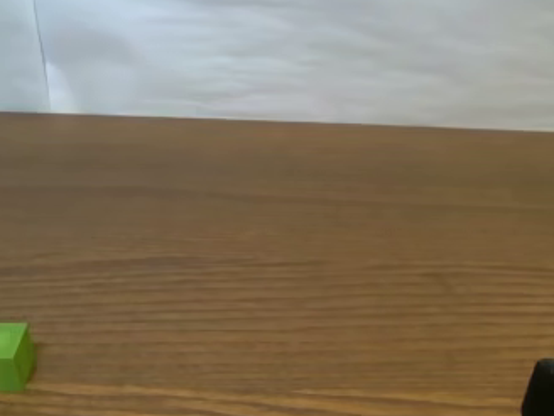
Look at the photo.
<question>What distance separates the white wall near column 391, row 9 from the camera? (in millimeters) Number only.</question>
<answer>574</answer>
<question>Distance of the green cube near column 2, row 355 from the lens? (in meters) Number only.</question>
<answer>0.287</answer>
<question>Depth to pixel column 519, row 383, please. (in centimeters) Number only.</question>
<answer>32.6</answer>
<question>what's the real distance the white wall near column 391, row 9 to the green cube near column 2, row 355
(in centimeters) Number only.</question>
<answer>48.0</answer>
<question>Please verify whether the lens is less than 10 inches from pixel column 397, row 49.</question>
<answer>nope</answer>
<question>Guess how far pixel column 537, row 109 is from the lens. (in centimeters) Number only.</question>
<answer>63.7</answer>
